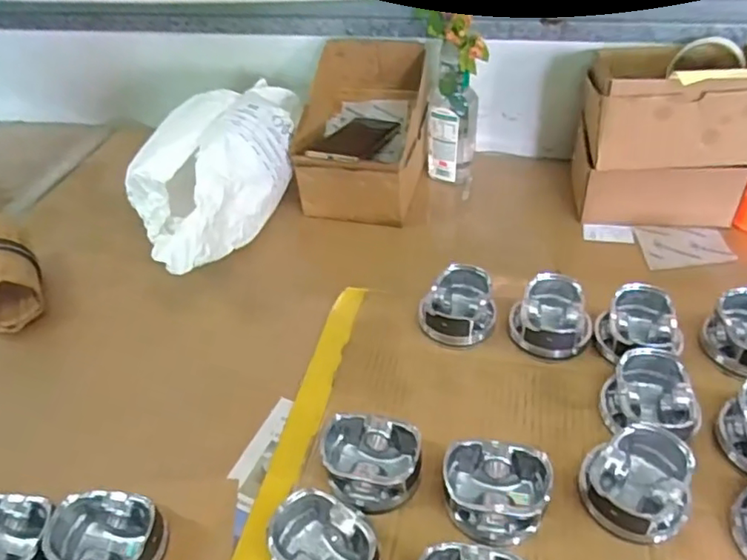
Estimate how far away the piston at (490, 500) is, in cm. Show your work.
Opposite edges: (443, 487), (552, 487)
Physical span ≈ 9.1 cm
Apparent span = 552 - 443 = 109 px
Focal length ≈ 580 px
Distance from the camera = focal length * physical span / apparent span = 580 * 9.1 / 109 = 48.4 cm
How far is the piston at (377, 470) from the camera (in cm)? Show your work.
Opposite edges: (320, 457), (422, 457)
Physical span ≈ 9.0 cm
Apparent span = 422 - 320 = 102 px
Distance from the camera = focal length * physical span / apparent span = 580 * 9.0 / 102 = 51.2 cm
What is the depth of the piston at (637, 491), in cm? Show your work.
Opposite edges: (638, 423), (638, 543)
Physical span ≈ 10.0 cm
Apparent span = 543 - 423 = 120 px
Distance from the camera = focal length * physical span / apparent span = 580 * 10.0 / 120 = 48.3 cm
